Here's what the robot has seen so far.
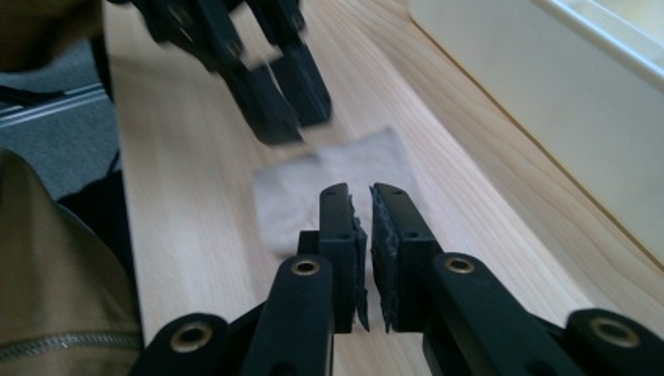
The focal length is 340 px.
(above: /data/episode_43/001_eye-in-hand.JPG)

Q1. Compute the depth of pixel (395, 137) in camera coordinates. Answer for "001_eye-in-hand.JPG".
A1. 22.1 centimetres

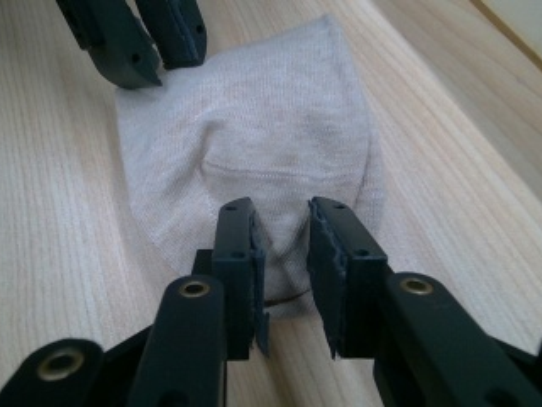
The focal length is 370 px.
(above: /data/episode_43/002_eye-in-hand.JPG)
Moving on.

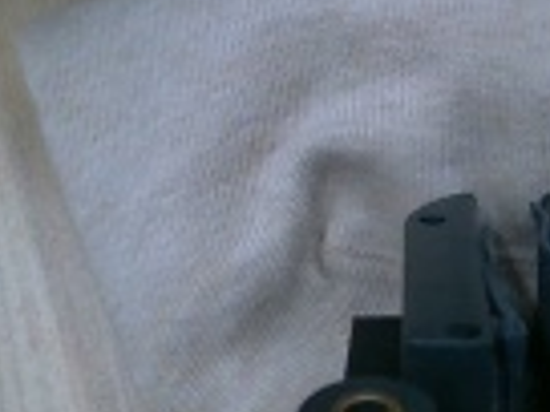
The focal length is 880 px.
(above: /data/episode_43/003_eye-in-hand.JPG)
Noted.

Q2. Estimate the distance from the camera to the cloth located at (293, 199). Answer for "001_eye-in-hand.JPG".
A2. 19.8 centimetres

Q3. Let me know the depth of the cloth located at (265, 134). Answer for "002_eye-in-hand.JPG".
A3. 9.6 centimetres

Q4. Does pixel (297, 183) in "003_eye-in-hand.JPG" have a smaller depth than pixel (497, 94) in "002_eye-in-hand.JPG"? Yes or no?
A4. yes

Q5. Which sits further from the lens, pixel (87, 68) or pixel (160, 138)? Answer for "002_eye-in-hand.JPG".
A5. pixel (87, 68)

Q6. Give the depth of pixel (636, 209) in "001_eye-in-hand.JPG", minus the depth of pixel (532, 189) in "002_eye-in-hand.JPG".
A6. 2.9 centimetres

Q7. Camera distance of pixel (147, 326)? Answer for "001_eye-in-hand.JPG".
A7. 16.4 centimetres

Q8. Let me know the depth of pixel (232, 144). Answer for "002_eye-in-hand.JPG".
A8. 9.6 centimetres

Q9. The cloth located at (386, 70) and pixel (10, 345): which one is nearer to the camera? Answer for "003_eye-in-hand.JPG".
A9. the cloth located at (386, 70)

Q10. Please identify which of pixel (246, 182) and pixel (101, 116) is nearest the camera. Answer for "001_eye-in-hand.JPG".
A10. pixel (246, 182)

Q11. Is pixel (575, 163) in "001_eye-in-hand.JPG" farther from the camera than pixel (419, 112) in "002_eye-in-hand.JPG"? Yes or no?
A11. yes

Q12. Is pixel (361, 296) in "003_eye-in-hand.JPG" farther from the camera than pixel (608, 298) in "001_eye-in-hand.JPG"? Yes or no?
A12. no

